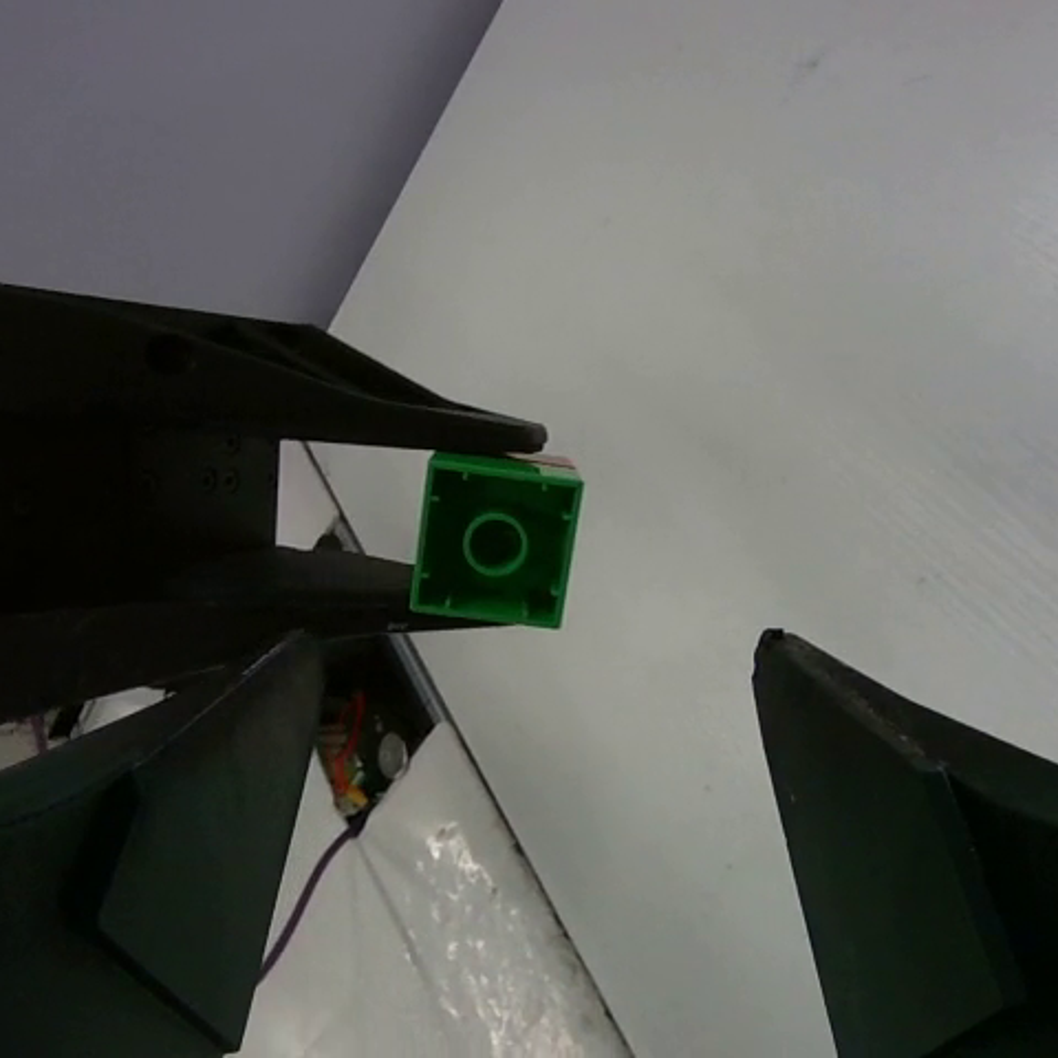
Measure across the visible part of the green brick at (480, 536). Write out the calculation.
True span ≈ 3.1 cm
Edges: (420, 528), (571, 548)
Span in pixels = √((571 - 420)² + (548 - 528)²) = 152 px
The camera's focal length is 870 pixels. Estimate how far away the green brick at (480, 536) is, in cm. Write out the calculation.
Distance = focal length · true span / span in pixels = 870 · 3.1 / 152 = 17.7 cm
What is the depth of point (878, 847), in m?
0.094
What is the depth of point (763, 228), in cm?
43.3
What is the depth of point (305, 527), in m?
0.709
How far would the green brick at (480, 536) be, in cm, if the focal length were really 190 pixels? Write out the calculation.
Distance = focal length · true span / span in pixels = 190 · 3.1 / 152 = 3.9 cm
